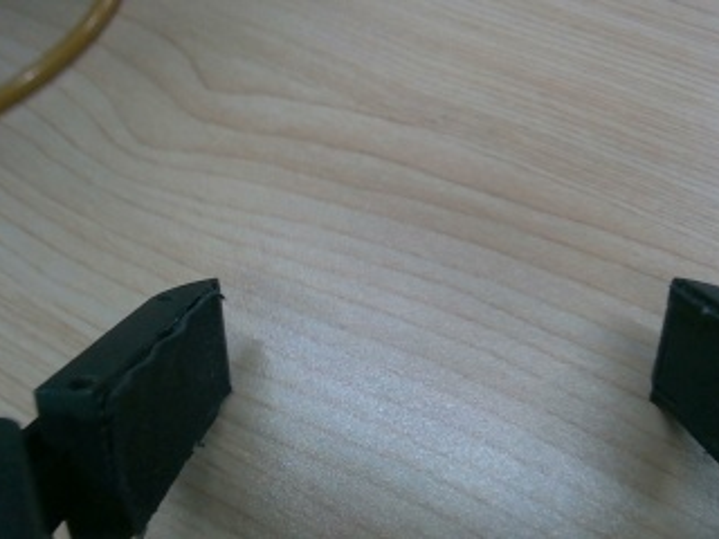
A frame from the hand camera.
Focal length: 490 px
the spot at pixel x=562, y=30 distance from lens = 145 mm
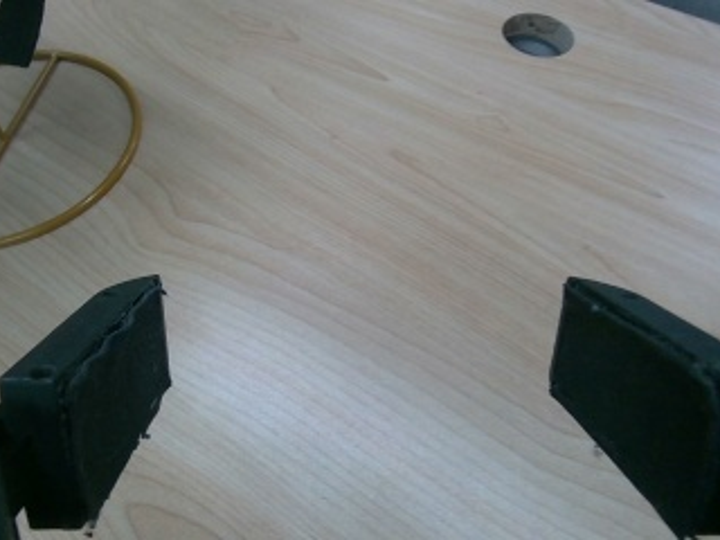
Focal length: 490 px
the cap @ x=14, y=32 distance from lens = 155 mm
